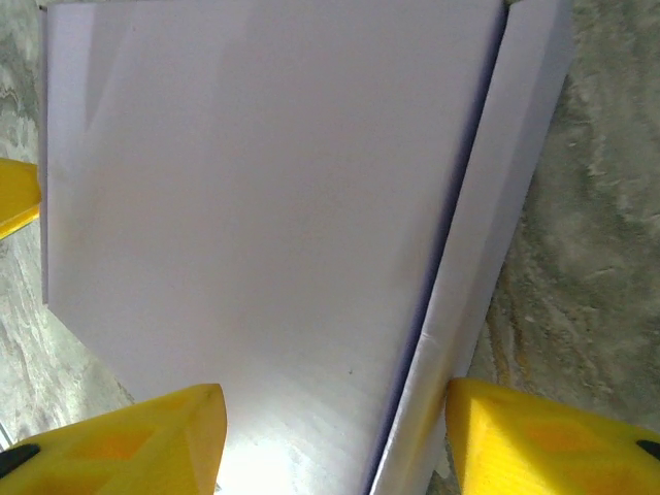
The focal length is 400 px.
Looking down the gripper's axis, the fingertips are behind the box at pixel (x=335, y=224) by 0.6 in.
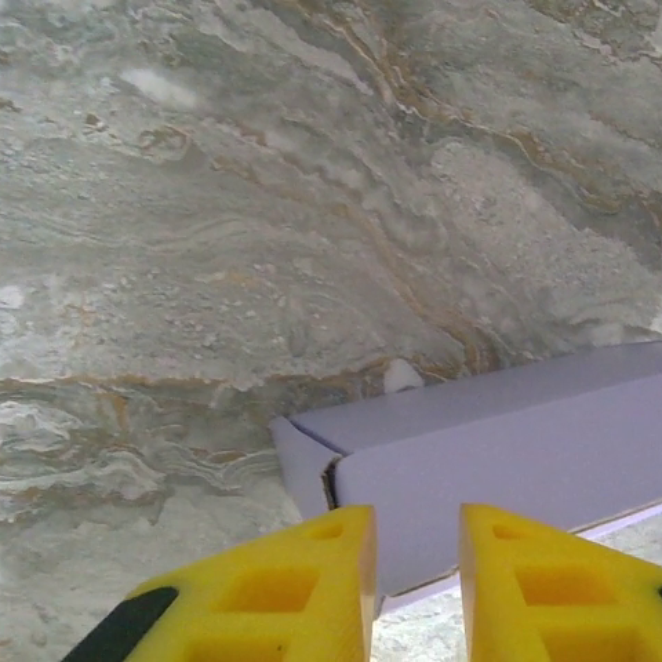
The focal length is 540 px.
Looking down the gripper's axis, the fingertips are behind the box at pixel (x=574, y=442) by 2.1 in.
